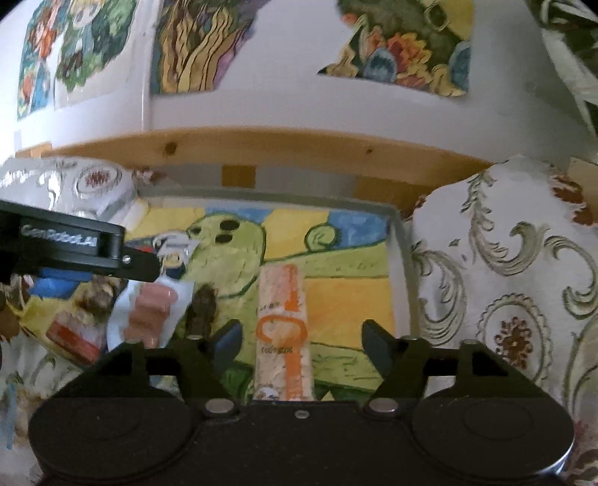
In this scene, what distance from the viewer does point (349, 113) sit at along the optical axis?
0.378 metres

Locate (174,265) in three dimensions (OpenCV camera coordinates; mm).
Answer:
(-127, 8, 259)

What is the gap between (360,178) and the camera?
0.359 metres

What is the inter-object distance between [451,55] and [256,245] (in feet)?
1.365

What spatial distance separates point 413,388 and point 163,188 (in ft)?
1.243

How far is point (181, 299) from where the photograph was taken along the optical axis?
222mm

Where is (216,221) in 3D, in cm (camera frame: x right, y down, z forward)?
(-10.3, -4.3, 32.6)

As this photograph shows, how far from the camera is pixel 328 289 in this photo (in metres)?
0.251

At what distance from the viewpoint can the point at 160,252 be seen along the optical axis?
276 mm

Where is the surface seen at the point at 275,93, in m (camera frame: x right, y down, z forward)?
(-0.041, -0.251, 0.373)

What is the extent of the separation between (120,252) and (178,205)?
24.3 cm

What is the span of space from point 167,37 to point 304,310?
494 mm

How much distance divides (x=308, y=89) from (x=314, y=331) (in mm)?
345

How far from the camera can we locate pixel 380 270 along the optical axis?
26.8 centimetres

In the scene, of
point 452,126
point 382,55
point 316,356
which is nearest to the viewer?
point 316,356

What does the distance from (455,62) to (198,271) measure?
1.554ft

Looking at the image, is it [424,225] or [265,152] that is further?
[265,152]

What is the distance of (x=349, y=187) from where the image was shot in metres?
0.368

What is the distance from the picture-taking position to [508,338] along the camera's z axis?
0.535 ft

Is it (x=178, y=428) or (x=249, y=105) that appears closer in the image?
(x=178, y=428)

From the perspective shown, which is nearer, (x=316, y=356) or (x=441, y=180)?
(x=316, y=356)

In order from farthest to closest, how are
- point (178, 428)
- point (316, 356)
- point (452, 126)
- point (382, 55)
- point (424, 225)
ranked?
point (452, 126)
point (382, 55)
point (424, 225)
point (316, 356)
point (178, 428)

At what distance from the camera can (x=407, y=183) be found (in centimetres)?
35.2
